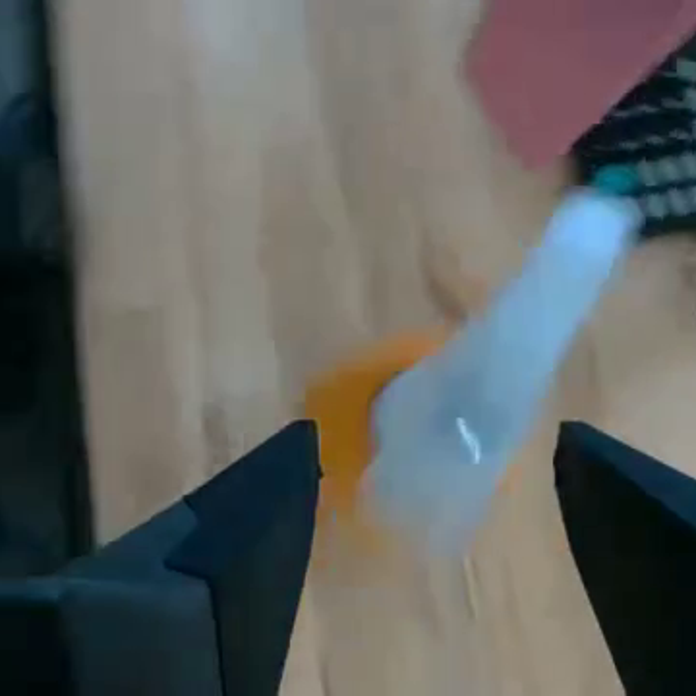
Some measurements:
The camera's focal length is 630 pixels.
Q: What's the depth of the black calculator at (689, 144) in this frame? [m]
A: About 0.40 m.
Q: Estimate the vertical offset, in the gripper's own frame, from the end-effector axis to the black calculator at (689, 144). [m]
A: 0.04 m up.
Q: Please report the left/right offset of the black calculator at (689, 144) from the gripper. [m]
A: Something like 0.18 m right.
